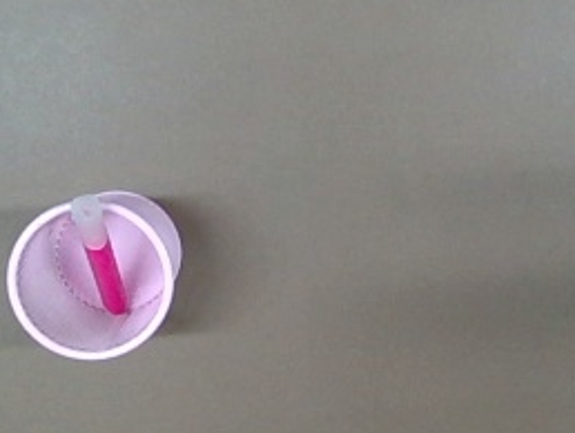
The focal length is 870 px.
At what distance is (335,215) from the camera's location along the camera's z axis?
0.59 meters

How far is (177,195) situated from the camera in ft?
1.92

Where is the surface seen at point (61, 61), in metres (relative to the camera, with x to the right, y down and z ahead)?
(-0.146, -0.101, 0.573)

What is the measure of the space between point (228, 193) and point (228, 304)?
0.249ft

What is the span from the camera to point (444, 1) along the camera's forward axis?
1.896ft

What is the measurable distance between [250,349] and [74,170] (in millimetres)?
167

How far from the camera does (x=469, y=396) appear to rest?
0.61 metres

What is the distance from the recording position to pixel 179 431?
0.60 meters

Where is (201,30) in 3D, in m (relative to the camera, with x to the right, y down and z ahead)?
(-0.056, -0.123, 0.574)

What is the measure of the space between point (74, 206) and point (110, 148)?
118 mm

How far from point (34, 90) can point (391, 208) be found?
0.25 metres

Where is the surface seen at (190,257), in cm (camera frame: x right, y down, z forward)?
(-6.4, 2.8, 58.9)

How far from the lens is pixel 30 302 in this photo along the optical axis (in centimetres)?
50.5

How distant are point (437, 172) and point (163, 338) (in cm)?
21.8

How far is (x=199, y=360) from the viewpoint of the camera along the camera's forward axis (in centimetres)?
59.7

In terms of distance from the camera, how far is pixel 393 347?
1.975 feet

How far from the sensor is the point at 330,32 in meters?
0.58

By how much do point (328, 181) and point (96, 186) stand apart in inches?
6.05
